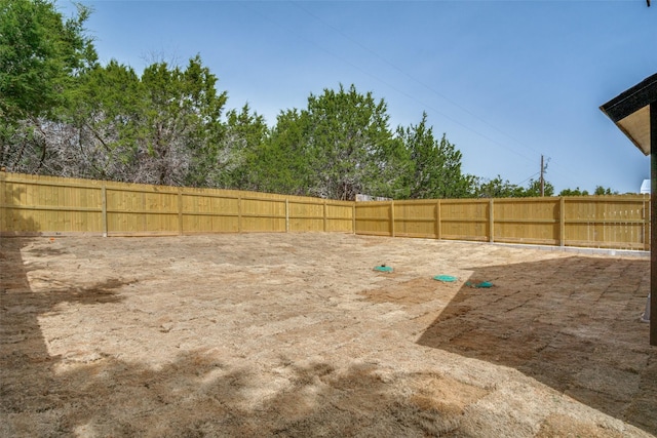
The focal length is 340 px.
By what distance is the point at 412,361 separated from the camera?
9.72 ft

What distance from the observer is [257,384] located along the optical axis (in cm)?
253

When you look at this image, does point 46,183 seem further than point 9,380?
Yes

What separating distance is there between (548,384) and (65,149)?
1875 cm

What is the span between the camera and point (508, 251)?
38.9 feet

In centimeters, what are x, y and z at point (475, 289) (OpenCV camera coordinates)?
(268, 129, 625)

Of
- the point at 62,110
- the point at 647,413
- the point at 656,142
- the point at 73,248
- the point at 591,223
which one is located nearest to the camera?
the point at 647,413

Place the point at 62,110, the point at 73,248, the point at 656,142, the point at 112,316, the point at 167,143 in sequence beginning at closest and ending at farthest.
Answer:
the point at 656,142, the point at 112,316, the point at 73,248, the point at 62,110, the point at 167,143

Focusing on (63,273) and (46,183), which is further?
(46,183)

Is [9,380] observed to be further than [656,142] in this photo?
No

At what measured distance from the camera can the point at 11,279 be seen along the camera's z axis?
5.59 meters

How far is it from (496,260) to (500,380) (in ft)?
28.5

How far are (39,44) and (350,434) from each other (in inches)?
557

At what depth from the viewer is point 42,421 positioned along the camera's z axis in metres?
2.01

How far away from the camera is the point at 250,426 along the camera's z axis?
6.55ft

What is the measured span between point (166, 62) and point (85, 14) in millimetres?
4753

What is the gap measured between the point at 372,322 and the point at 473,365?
144 centimetres

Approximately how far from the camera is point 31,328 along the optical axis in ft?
11.7

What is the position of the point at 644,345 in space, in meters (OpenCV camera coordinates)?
(3.03, 1.21, 3.29)

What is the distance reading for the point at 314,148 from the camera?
81.6 ft

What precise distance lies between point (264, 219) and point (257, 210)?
0.53 metres

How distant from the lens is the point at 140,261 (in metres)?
7.91

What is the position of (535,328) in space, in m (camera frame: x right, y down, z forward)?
(2.37, 1.26, 3.94)
